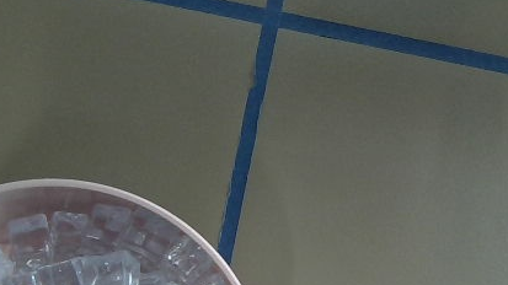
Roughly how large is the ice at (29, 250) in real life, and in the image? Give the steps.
True size ≈ 2.9 cm
Edges: (26, 216), (32, 269)
Apparent size = √((32 − 26)² + (269 − 216)²) = 53 px
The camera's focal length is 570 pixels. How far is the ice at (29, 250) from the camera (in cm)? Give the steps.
Depth = focal length × true size / apparent size = 570 × 2.9 / 53 = 31.2 cm
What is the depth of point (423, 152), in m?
0.362
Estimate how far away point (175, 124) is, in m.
0.359
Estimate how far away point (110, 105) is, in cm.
35.8
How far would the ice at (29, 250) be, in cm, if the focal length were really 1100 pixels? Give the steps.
Depth = focal length × true size / apparent size = 1100 × 2.9 / 53 = 60.2 cm
